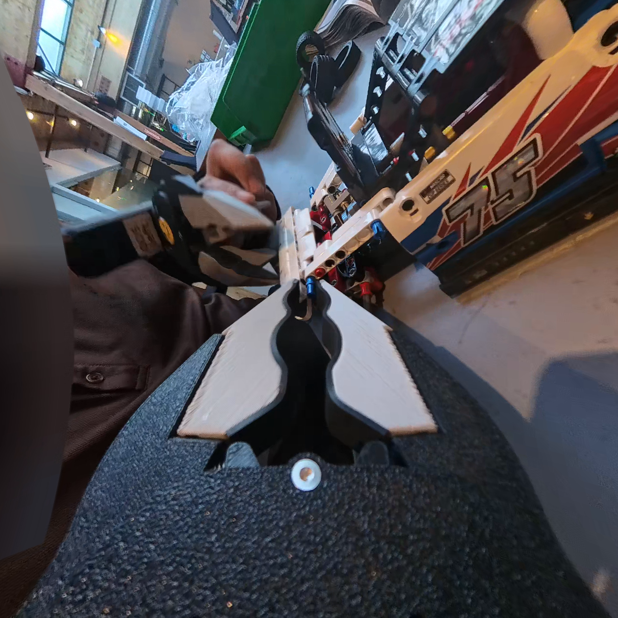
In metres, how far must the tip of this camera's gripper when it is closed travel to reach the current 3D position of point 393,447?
0.105

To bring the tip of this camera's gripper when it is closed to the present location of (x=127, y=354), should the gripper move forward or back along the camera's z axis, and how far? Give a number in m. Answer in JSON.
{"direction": "forward", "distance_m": 0.089}

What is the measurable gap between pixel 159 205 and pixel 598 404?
31.1 cm

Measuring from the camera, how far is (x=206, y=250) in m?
0.235

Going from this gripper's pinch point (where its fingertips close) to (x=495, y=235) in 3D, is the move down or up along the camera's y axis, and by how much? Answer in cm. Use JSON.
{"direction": "up", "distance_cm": 1.7}

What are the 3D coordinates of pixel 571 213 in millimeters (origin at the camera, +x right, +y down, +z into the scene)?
(95, -35, 94)

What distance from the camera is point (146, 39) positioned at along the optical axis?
4579mm

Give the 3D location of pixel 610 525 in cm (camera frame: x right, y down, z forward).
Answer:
(8.6, 6.2, 7.4)

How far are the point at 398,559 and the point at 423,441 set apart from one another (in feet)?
0.084

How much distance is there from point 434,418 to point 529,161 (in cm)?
9.2

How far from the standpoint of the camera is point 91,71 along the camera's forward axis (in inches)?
184.34

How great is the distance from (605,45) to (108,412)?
0.321 m

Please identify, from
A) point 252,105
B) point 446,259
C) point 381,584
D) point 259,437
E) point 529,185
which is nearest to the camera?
point 381,584

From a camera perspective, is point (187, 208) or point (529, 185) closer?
point (529, 185)

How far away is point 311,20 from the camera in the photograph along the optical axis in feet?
1.460

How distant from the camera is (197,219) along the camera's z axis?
0.212 metres

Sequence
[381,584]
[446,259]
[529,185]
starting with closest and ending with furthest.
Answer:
[381,584] < [529,185] < [446,259]

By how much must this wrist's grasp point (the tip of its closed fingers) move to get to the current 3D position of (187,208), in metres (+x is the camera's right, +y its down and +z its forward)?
(-0.100, -0.069, 0.063)

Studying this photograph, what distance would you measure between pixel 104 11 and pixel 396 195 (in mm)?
7518

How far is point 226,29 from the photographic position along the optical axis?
8.060ft

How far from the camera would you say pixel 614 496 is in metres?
0.075

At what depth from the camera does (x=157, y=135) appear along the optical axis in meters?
4.806

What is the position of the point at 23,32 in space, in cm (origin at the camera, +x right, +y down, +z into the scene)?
(-363.2, -351.8, 330.4)

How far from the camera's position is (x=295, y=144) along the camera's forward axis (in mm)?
392

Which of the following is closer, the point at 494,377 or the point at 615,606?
the point at 615,606

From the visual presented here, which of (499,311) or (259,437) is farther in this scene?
(499,311)

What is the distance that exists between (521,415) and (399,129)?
0.505ft
